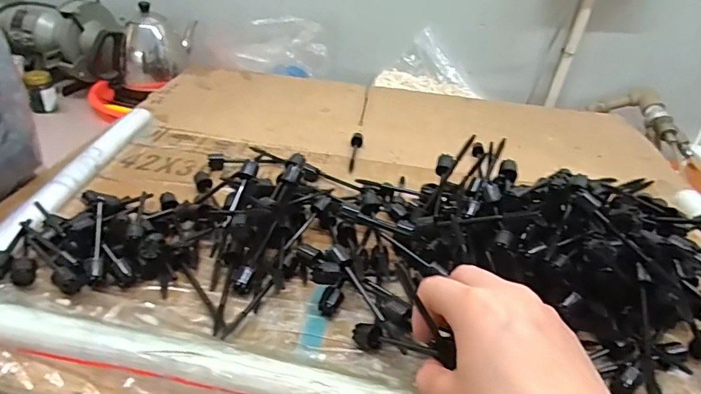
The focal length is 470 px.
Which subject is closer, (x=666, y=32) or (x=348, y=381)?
(x=348, y=381)

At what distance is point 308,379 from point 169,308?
0.117 m

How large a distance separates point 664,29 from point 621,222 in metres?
0.689

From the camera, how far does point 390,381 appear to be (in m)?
0.275

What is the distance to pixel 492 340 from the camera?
204mm

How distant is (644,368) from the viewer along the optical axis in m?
0.299

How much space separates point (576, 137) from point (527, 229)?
1.259 feet

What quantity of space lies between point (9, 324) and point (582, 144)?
0.655 m

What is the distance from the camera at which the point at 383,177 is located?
0.494 metres

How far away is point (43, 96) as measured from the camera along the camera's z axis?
2.774 ft

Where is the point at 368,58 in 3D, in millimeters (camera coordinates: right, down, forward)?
(38, -292, 982)

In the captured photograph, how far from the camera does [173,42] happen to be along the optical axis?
0.919m

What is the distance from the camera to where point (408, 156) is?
21.90 inches

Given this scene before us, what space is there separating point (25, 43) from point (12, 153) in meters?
0.639

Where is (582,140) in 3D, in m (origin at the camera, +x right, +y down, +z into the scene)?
(0.326, -0.080, 0.655)

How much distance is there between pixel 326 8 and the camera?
94.0cm

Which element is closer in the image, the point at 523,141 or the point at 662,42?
the point at 523,141

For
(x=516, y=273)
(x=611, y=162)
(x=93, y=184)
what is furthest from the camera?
(x=611, y=162)

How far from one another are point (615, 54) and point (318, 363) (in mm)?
862

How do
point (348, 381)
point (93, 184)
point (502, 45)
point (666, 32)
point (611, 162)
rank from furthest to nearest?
point (502, 45)
point (666, 32)
point (611, 162)
point (93, 184)
point (348, 381)

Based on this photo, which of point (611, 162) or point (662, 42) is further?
point (662, 42)

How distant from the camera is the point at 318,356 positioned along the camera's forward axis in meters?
0.291

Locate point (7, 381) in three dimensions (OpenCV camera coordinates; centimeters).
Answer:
(-19.4, 10.5, 26.4)
